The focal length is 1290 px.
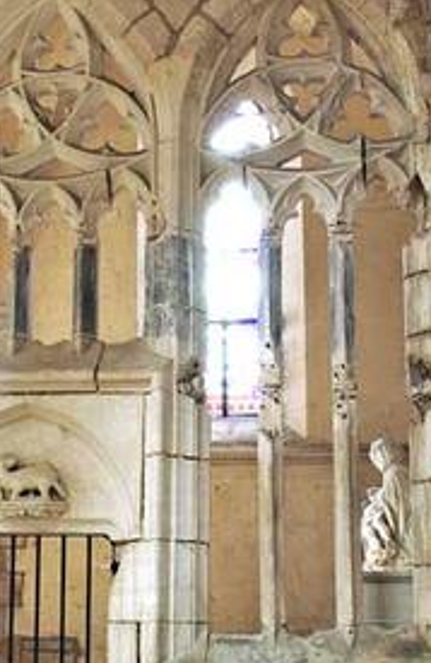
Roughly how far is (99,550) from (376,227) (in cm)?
327

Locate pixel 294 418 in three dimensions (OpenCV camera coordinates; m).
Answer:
(0.60, 0.65, 9.76)

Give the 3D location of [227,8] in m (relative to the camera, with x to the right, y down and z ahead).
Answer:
(0.05, -1.45, 5.82)

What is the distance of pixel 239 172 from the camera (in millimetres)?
5861

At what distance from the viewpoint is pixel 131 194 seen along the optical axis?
5876 millimetres

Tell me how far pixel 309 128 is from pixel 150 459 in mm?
1659

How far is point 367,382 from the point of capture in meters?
9.86

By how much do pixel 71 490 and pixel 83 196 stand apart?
4.50ft

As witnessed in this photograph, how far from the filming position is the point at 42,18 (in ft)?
19.8

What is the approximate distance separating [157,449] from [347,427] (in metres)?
0.82

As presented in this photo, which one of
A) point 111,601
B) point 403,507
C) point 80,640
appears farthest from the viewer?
point 80,640

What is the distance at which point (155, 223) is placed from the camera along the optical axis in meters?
5.71

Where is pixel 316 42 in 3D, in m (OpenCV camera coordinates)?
(0.50, -1.44, 6.46)

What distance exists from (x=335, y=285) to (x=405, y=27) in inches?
45.2

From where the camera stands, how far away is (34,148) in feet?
19.5

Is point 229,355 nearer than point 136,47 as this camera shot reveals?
No

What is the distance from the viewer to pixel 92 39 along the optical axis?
19.7 feet

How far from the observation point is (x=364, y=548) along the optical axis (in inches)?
267

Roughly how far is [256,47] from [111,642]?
2.71 metres

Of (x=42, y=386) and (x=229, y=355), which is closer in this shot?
(x=42, y=386)

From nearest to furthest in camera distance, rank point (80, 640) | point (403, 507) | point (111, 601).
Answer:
point (111, 601), point (403, 507), point (80, 640)

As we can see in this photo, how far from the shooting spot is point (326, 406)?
9.68 m

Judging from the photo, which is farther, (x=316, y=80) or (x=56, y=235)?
(x=56, y=235)
